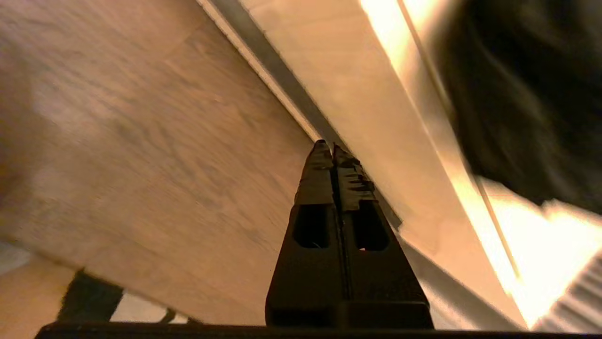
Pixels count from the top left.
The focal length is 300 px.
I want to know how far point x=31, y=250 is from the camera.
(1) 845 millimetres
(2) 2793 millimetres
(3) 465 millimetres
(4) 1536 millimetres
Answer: 3
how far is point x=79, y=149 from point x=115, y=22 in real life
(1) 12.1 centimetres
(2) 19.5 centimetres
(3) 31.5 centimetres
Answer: 2
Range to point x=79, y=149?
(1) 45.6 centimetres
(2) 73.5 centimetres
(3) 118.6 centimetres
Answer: 1
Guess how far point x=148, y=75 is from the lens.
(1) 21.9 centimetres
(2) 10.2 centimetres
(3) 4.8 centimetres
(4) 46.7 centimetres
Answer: 4
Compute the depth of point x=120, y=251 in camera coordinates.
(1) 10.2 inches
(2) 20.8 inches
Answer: 2
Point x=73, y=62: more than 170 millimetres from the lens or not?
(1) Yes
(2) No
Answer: 1
